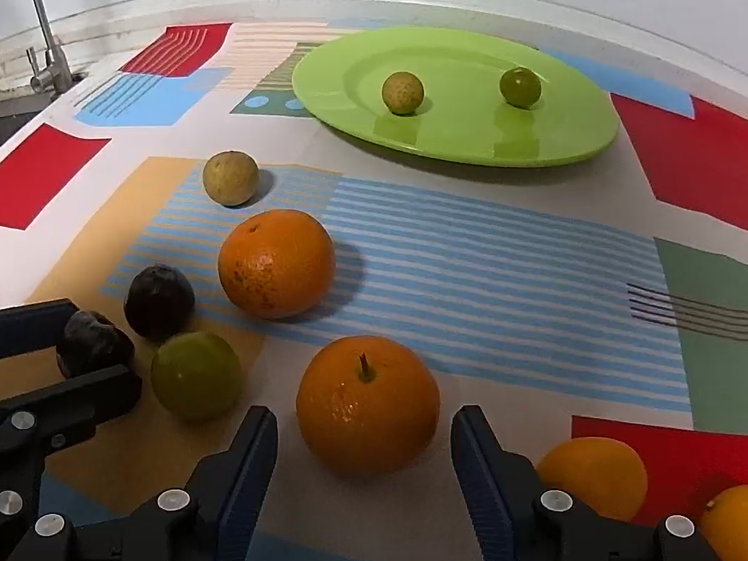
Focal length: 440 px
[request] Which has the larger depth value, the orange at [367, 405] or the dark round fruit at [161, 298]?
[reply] the dark round fruit
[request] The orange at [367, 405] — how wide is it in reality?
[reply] 38 mm
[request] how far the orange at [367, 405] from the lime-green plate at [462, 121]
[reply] 203 mm
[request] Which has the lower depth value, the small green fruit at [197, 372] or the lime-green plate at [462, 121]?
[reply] the small green fruit
